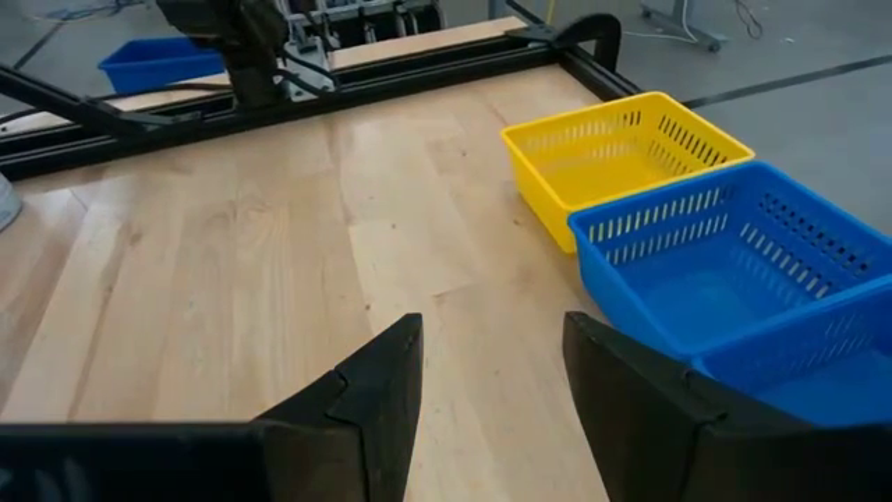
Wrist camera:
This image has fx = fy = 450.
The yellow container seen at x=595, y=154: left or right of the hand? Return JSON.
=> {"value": "right"}
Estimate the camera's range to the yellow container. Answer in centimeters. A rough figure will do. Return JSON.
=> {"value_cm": 40}
